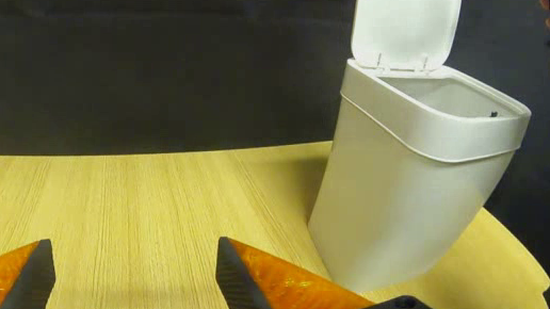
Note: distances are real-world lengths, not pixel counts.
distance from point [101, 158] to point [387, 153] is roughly 0.474m
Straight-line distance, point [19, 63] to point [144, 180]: 0.297m.
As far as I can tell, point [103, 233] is 0.416m from the camera.
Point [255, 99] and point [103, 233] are 0.349m apart.
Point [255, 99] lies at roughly 0.587m from the camera.
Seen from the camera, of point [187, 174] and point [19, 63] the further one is point [187, 174].
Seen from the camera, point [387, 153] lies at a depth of 0.344m.
